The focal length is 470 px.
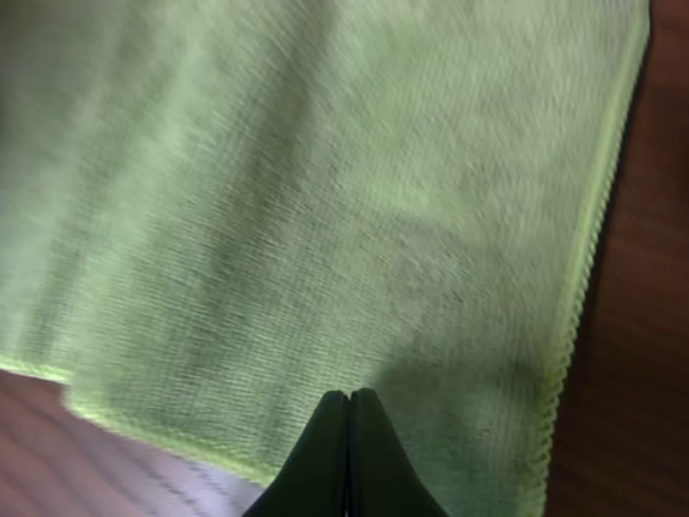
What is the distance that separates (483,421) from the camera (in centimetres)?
10.9

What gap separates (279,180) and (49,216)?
88mm

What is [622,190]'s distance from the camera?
0.375ft

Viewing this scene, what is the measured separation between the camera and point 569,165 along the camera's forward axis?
11.7 cm

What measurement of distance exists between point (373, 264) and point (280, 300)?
0.03 m

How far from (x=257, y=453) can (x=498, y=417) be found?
58mm

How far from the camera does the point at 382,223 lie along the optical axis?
0.12m

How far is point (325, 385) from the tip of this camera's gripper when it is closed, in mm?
22

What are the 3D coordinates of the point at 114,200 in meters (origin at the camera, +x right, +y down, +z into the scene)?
(-0.074, -0.019, 0.150)

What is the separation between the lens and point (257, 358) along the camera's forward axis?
4.61 inches

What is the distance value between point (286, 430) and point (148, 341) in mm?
40

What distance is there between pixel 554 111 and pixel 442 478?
0.317 ft

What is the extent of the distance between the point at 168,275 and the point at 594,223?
0.11 metres

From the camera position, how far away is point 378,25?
136 millimetres

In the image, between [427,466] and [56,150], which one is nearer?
[427,466]

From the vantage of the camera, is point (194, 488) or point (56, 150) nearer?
point (194, 488)

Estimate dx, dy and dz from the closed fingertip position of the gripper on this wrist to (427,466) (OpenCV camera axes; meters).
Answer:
(0.019, 0.015, 0.016)

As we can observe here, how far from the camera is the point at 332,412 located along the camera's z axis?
8.1 cm

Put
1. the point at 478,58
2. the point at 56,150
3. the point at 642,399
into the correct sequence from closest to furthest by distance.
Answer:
the point at 642,399 < the point at 478,58 < the point at 56,150

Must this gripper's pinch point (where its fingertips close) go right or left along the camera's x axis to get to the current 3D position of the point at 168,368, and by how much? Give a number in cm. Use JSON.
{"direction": "left", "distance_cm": 4.3}

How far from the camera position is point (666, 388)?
10.5cm

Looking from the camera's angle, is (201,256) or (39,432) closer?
(201,256)

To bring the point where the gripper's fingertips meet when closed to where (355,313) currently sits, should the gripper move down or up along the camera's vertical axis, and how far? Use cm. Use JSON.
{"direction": "up", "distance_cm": 2.0}

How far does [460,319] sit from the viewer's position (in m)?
0.11

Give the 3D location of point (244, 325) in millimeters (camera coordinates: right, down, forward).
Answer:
(-25, 17, 118)

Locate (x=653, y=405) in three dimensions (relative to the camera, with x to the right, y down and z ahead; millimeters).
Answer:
(70, 33, 105)

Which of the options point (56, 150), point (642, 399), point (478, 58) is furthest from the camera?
point (56, 150)
